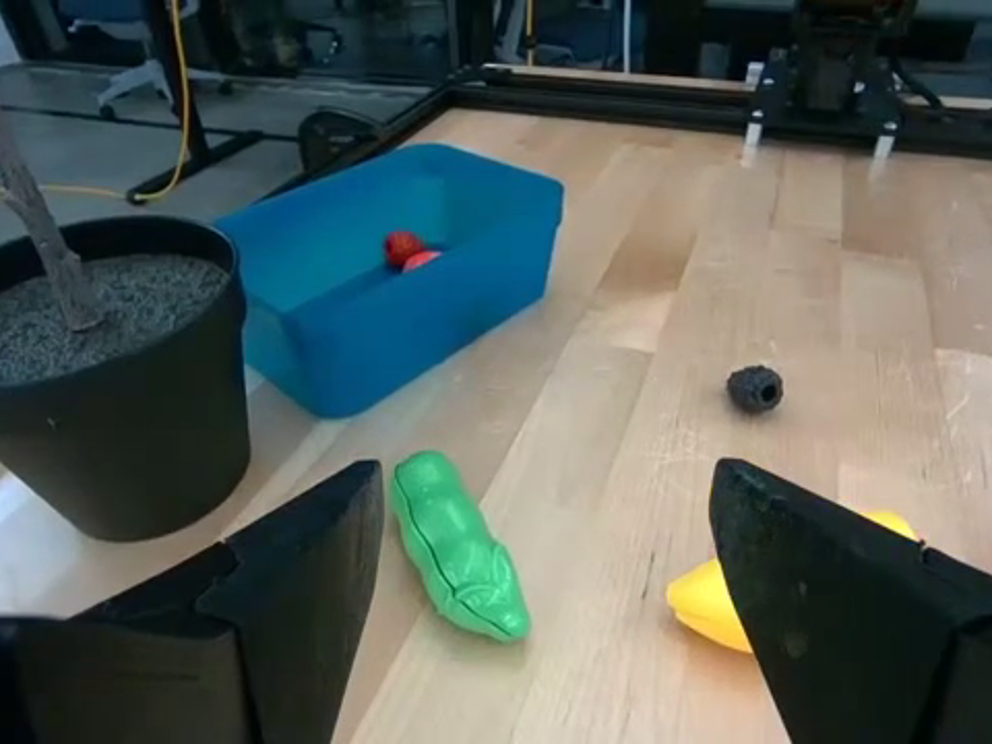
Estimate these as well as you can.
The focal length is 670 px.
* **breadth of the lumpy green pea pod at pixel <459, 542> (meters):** 0.030
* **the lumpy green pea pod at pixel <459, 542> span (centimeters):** 7.9
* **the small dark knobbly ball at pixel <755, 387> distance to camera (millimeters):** 312
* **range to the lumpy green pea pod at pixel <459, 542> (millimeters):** 234
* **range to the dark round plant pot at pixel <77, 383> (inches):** 8.1
